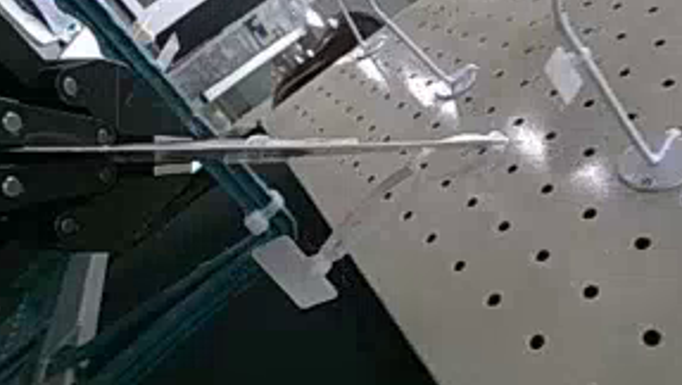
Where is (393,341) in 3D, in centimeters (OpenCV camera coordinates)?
(2.9, 7.8, 27.6)

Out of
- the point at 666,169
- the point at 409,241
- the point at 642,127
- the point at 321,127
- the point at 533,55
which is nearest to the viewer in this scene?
the point at 666,169

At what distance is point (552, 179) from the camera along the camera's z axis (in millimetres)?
251

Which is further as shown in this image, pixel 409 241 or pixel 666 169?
pixel 409 241

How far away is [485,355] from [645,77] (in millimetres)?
176

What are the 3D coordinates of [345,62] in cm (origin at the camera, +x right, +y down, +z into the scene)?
(0.6, -13.7, 53.7)

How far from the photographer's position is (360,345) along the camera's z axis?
0.291 m

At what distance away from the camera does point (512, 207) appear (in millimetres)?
254

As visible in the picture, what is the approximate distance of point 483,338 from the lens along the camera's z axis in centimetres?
21.3

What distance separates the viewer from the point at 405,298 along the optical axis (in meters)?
0.257

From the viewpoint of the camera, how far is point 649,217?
20.3cm

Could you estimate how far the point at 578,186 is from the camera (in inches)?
9.36

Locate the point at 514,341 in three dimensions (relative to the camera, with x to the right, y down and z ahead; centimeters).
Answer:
(7.0, 5.9, 20.4)

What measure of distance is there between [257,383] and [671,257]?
0.236 m

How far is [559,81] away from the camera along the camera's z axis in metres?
0.181

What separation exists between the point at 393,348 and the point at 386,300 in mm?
29

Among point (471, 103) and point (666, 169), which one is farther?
point (471, 103)

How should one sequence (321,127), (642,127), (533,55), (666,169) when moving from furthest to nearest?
(321,127)
(533,55)
(642,127)
(666,169)

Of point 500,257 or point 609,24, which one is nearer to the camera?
point 500,257

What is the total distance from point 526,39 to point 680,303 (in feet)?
0.797

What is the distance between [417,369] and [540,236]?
0.087 meters

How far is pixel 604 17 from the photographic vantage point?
1.059 feet

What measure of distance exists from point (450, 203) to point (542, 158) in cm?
5.6
